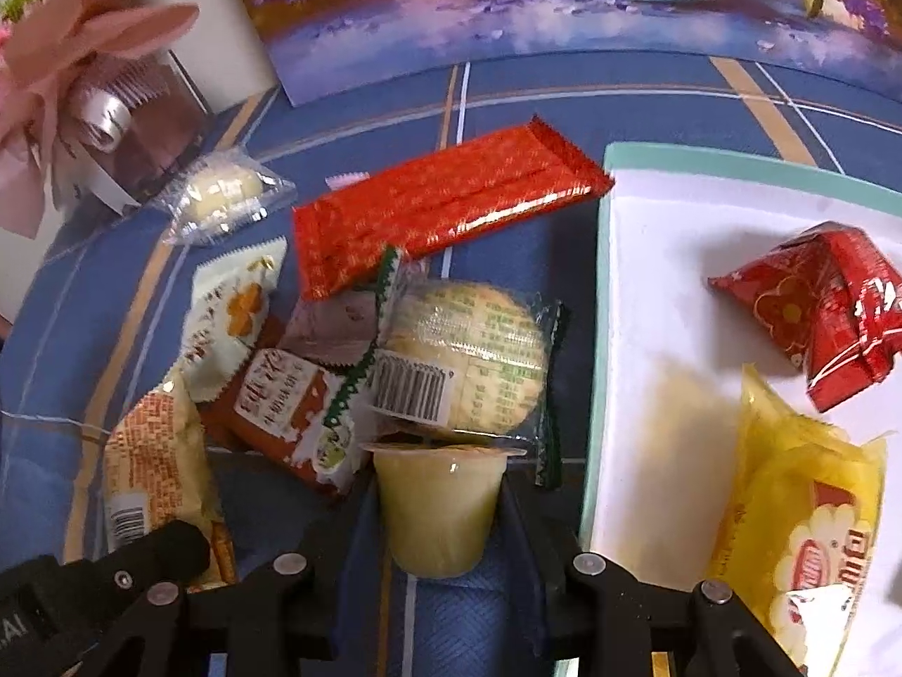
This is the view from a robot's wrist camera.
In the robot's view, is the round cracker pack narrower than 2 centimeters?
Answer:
no
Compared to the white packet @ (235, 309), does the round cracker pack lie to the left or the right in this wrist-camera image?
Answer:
right
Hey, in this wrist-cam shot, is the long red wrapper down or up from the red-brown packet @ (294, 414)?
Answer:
up
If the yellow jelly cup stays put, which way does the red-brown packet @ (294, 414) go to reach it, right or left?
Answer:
right
